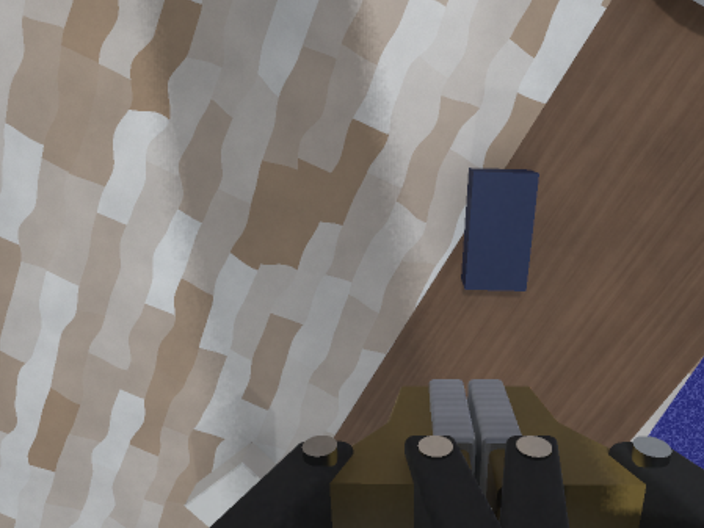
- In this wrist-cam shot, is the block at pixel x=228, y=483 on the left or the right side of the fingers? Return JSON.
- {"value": "left"}
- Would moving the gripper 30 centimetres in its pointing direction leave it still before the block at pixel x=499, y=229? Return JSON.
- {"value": false}
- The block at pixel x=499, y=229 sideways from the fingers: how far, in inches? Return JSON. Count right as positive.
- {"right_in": 2.0}
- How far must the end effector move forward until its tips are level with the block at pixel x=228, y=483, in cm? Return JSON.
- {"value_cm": 24.3}
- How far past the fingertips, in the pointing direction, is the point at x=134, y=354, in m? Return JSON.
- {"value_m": 0.272}
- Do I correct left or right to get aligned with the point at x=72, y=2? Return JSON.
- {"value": "left"}
